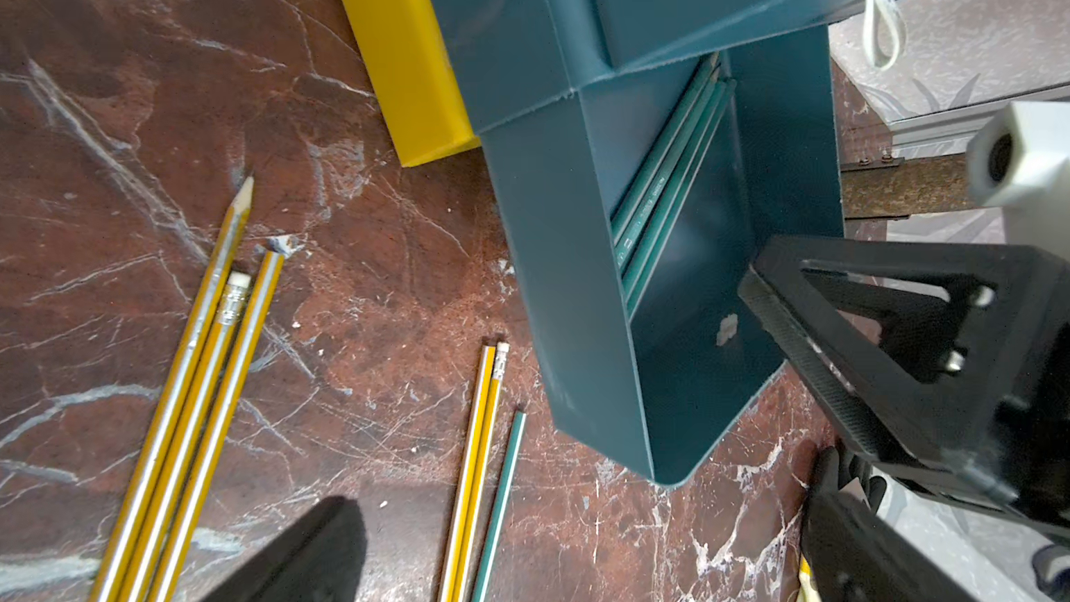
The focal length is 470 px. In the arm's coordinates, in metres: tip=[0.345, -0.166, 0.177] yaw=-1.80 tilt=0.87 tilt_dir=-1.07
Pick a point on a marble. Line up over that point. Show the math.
Marble: at (141, 60)
Spot straight below the gripper: (351, 390)
Offset right in the picture ≈ -0.078 m
Offset up in the picture ≈ 0.123 m
Picture right, in the arm's axes = (cos(yaw), sin(yaw)) = (cos(-1.80), sin(-1.80)) = (-0.227, -0.974)
Picture up, in the arm's axes = (-sin(yaw), cos(yaw)) = (0.974, -0.227)
Move = offset right × picture right + offset up × picture up = -0.078 × (-0.227, -0.974) + 0.123 × (0.974, -0.227) = (0.138, 0.048) m
New position = tip + move = (0.345, -0.166) + (0.138, 0.048) = (0.483, -0.118) m
Length of the move = √(0.138² + 0.048²) = 0.146 m
Lined up before moving (within 0.02 m)? 0.146 ≥ 0.02, so no
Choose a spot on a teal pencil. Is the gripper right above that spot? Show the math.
Teal pencil: at (701, 80)
Spot straight below the gripper: (351, 390)
Offset right in the picture ≈ 0.150 m
Offset up in the picture ≈ 0.151 m
Picture right, in the arm's axes = (cos(yaw), sin(yaw)) = (cos(-1.80), sin(-1.80)) = (-0.227, -0.974)
Picture up, in the arm's axes = (-sin(yaw), cos(yaw)) = (0.974, -0.227)
Move = offset right × picture right + offset up × picture up = 0.150 × (-0.227, -0.974) + 0.151 × (0.974, -0.227) = (0.113, -0.180) m
New position = tip + move = (0.345, -0.166) + (0.113, -0.180) = (0.458, -0.346) m
Length of the move = √(0.113² + (-0.180)²) = 0.213 m
Lined up (within 0.02 m)? 0.213 ≥ 0.02, so no
